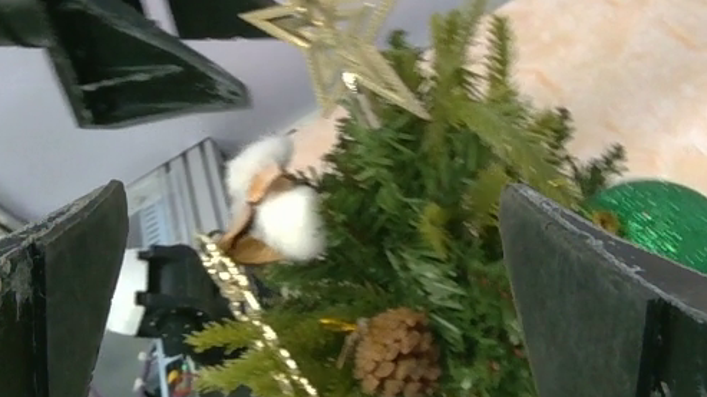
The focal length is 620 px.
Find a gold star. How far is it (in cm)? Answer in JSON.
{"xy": [330, 23], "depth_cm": 23.8}
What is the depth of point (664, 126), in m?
0.614
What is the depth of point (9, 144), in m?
0.813
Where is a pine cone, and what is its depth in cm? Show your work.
Location: (397, 370)
Edges: (354, 356), (439, 356)
Apparent size = 439 - 354 = 85 px
Real size ≈ 3.5 cm
Distance = focal length × real size / apparent size = 620 × 3.5 / 85 = 25.5 cm
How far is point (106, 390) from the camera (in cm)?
70.2
